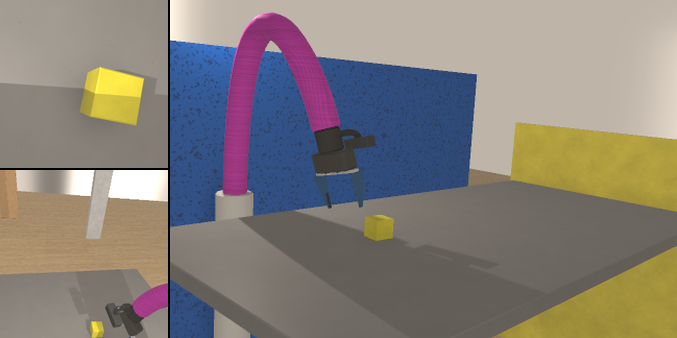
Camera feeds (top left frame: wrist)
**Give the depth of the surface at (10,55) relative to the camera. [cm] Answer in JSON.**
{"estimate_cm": 16.4}

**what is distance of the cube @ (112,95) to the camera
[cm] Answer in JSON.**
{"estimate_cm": 14.3}

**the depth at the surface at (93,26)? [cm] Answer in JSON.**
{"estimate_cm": 18.7}

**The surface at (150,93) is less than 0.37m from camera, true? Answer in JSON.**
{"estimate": true}

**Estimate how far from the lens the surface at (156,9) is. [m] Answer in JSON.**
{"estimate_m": 0.208}

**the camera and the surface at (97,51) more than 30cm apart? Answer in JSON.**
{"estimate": false}

